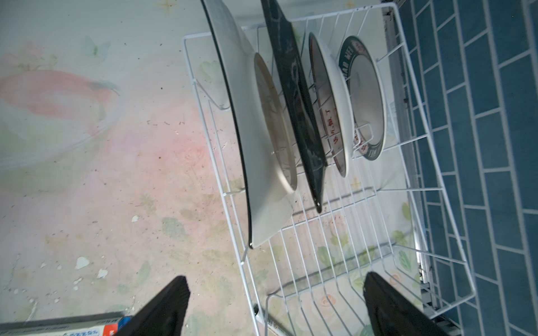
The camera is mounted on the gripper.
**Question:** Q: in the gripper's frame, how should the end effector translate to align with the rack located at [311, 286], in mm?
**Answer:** 76 mm right and 256 mm down, then it's aligned.

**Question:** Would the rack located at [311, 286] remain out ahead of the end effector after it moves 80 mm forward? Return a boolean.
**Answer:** true

